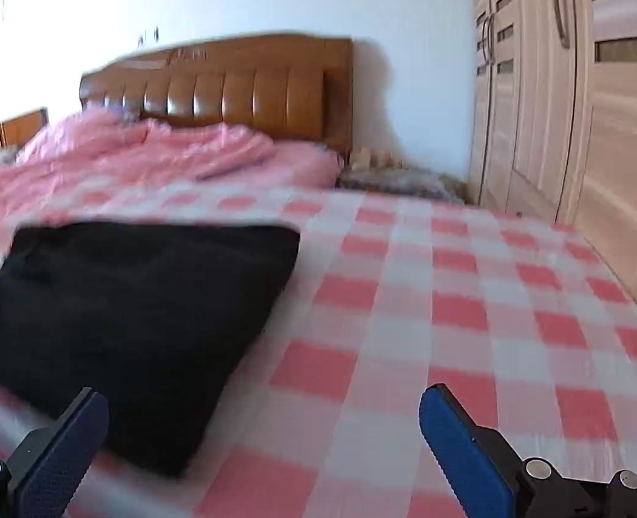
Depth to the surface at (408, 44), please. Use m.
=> 1.57
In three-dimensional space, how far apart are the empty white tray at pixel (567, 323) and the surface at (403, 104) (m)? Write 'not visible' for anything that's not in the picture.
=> not visible
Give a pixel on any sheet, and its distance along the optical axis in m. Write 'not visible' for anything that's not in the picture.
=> (446, 345), 0.30 m
